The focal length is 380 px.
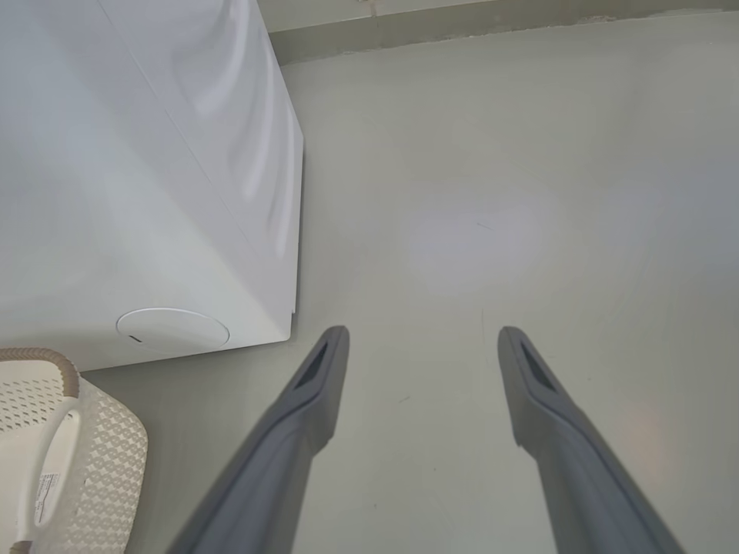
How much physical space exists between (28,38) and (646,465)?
0.492 meters

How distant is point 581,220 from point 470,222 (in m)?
0.141

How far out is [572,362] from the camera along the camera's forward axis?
1.166 feet

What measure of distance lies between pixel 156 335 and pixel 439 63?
687 millimetres

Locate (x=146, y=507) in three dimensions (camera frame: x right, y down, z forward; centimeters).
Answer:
(-21.5, 22.4, 37.7)

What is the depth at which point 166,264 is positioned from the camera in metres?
0.308

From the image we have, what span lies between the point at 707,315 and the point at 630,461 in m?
0.182

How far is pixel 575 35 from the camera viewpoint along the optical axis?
2.311ft

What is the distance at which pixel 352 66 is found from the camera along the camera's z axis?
30.61 inches

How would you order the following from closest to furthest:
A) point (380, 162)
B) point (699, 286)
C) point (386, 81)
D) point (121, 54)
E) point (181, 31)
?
point (121, 54) < point (181, 31) < point (699, 286) < point (380, 162) < point (386, 81)

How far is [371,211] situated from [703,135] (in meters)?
0.506

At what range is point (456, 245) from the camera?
47.3 centimetres

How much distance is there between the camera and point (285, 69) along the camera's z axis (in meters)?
0.815

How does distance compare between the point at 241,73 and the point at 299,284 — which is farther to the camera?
the point at 299,284

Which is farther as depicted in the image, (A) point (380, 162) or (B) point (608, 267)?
(A) point (380, 162)

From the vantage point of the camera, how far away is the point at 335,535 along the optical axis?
321mm

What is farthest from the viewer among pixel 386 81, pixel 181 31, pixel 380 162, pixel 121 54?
pixel 386 81

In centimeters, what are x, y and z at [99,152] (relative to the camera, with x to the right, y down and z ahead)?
(-15.3, -7.1, 22.5)

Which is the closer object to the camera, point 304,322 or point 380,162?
point 304,322

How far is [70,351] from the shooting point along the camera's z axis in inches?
16.43

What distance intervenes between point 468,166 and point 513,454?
39.9 centimetres

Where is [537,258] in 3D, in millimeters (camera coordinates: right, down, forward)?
(205, -21, 433)

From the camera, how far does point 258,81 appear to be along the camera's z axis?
1.523ft
